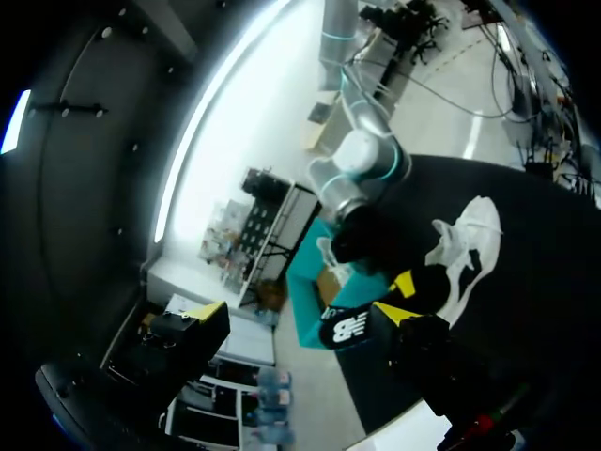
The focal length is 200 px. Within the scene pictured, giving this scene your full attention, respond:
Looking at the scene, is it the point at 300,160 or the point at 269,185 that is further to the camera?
the point at 300,160

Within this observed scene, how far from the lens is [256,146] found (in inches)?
111.39

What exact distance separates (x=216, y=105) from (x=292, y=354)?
3848 millimetres

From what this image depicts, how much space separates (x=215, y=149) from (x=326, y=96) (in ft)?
6.493

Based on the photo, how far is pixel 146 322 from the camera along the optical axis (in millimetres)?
2124

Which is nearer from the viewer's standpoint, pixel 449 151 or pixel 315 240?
pixel 315 240

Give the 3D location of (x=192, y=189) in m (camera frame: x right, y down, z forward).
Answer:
(-1.838, -0.697, 2.947)

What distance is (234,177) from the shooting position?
295.8cm

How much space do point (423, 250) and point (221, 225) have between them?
10.696 feet

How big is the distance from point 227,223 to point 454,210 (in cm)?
298.4

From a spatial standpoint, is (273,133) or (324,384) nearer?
(324,384)

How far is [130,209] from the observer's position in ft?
7.981

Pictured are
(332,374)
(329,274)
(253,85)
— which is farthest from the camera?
(253,85)

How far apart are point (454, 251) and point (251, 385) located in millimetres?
2953

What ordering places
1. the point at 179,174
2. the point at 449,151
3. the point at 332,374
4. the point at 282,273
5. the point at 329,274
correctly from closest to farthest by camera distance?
the point at 329,274
the point at 449,151
the point at 332,374
the point at 179,174
the point at 282,273

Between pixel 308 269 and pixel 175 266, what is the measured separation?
343.1cm

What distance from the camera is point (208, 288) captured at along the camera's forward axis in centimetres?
323.6

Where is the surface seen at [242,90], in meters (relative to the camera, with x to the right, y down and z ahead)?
(-0.915, -2.204, 2.464)

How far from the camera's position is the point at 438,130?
53.97 inches

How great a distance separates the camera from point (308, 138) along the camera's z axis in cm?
283.6

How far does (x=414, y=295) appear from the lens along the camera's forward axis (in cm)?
27.1

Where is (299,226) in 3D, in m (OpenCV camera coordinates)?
(-0.030, -0.063, 3.441)

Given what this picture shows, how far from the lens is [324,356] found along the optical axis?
1.725 m
